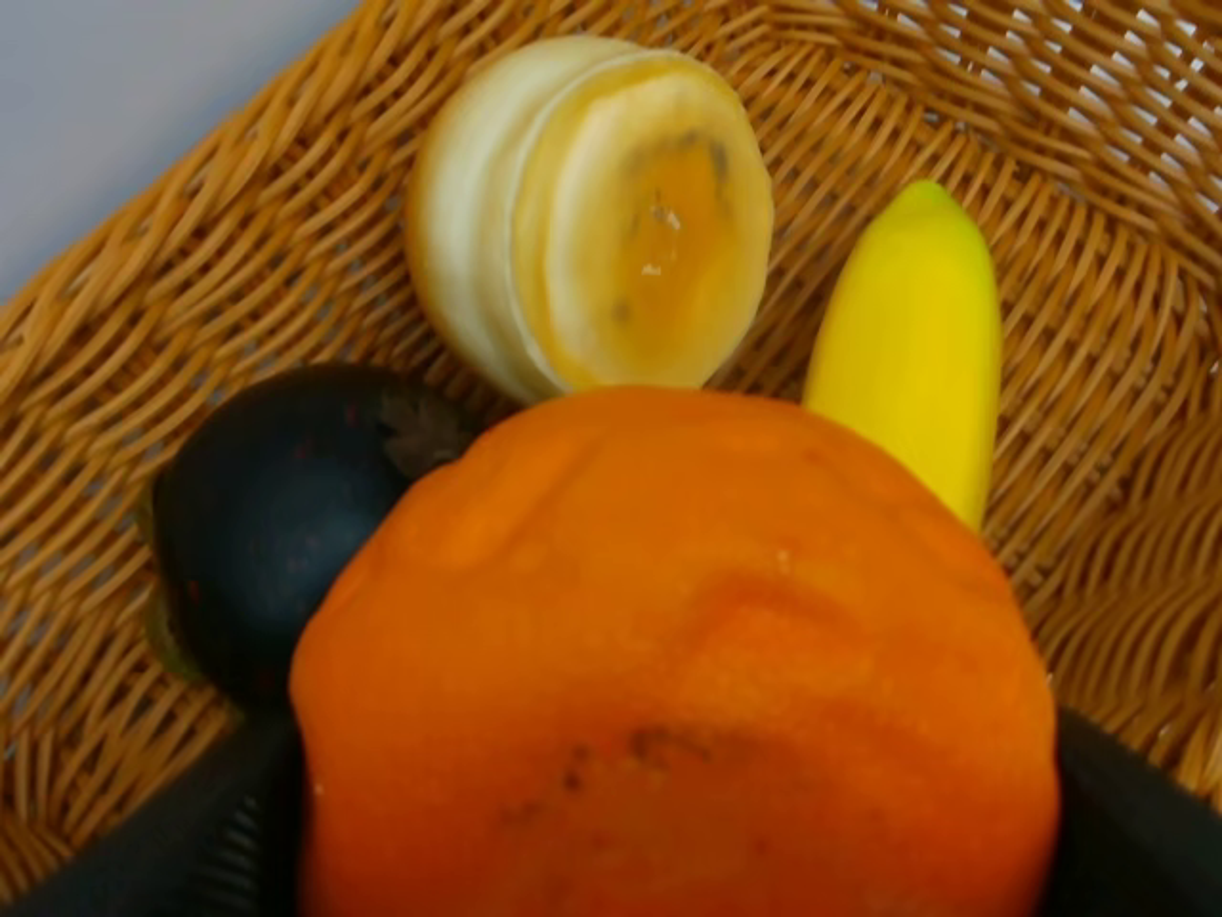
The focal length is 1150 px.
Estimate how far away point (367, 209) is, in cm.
21.9
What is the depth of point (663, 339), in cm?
20.5
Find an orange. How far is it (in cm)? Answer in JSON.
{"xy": [669, 648], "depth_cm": 8.9}
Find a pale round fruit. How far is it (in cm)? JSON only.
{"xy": [592, 213], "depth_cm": 18.6}
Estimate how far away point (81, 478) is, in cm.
20.7
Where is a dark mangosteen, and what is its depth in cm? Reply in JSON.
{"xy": [268, 518], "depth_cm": 16.6}
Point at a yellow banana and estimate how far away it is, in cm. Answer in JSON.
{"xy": [905, 342], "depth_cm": 19.9}
